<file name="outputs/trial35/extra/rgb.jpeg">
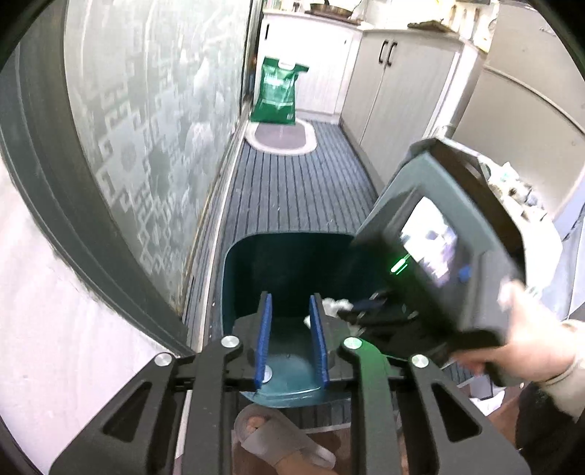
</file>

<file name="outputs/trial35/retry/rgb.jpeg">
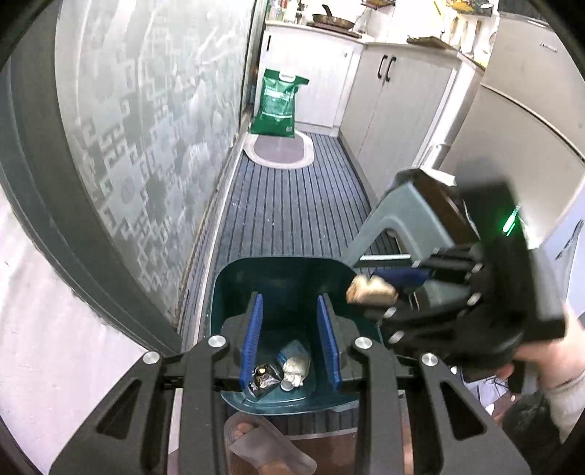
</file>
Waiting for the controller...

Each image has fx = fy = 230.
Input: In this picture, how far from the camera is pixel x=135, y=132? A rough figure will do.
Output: 18 cm
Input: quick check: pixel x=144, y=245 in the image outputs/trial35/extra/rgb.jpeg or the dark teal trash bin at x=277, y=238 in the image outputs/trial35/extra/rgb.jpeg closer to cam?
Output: pixel x=144, y=245 in the image outputs/trial35/extra/rgb.jpeg
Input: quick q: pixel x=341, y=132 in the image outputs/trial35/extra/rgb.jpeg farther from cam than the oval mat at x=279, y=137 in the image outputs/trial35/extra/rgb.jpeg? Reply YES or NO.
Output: YES
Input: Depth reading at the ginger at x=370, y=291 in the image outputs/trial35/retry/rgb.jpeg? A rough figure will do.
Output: 18 cm
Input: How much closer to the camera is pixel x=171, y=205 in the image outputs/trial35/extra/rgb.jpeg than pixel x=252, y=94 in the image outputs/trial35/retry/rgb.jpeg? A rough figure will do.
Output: 100 cm
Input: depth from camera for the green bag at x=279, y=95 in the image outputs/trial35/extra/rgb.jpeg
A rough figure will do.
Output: 111 cm
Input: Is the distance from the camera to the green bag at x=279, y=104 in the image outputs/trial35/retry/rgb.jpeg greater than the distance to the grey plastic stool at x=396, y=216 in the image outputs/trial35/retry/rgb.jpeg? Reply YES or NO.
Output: YES
